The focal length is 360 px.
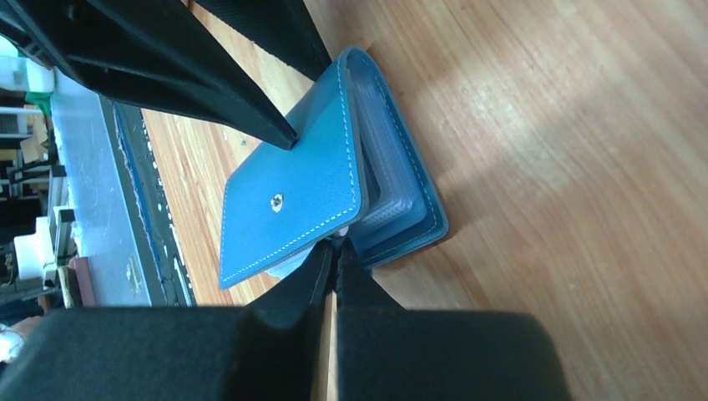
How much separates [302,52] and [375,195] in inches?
2.76

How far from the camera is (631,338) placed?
0.094m

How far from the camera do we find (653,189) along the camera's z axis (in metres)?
0.088

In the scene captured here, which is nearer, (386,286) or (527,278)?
(527,278)

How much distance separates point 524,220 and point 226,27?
21.5cm

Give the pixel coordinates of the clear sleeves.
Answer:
(388, 166)

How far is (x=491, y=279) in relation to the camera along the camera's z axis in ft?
0.395

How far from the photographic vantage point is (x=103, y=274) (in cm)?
57.8

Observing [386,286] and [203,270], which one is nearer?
[386,286]

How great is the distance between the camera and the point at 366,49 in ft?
0.491

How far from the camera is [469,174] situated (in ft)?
0.401

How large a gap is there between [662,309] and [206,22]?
0.927 ft

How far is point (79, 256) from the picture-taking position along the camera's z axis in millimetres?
730

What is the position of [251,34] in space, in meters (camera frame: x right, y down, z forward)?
(-0.043, -0.071, 0.154)

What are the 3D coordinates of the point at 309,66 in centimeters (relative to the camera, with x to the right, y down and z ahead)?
(-1.8, -5.7, 15.4)

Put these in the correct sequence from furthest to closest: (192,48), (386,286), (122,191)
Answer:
(122,191)
(386,286)
(192,48)

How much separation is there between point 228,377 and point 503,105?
109 millimetres

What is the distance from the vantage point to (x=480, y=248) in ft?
0.401
